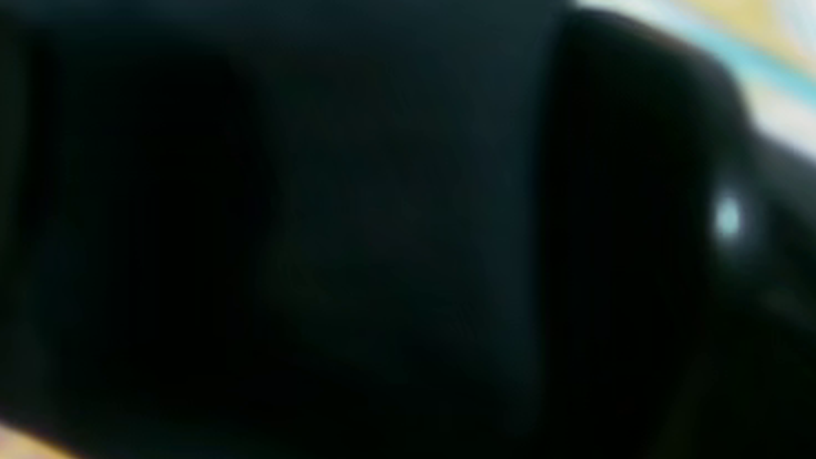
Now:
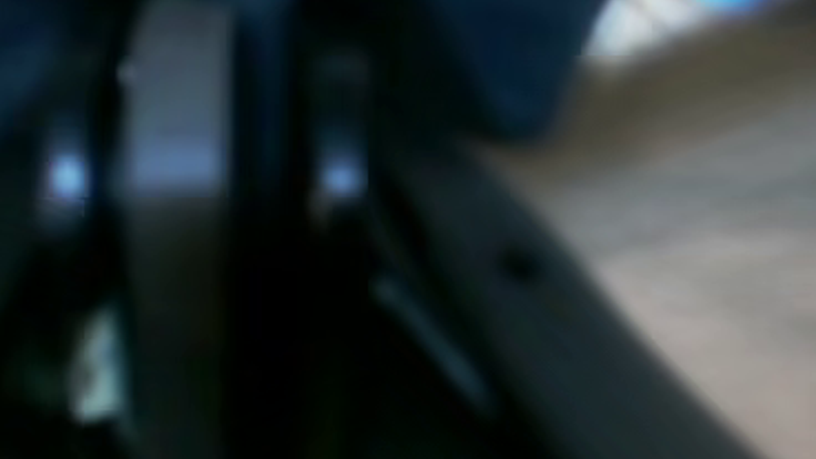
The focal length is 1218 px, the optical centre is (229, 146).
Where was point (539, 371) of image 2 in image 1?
on the gripper
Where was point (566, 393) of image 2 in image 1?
on the gripper
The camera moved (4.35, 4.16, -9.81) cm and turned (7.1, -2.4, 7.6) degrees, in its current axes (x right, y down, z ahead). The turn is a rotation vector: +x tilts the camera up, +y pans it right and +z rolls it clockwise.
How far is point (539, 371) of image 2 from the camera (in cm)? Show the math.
Same point in image 1: it moves with the camera, so can't triangulate
Depth ≈ 6.8 cm
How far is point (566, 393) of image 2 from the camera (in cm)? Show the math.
Same point in image 1: it moves with the camera, so can't triangulate
Depth ≈ 6.7 cm
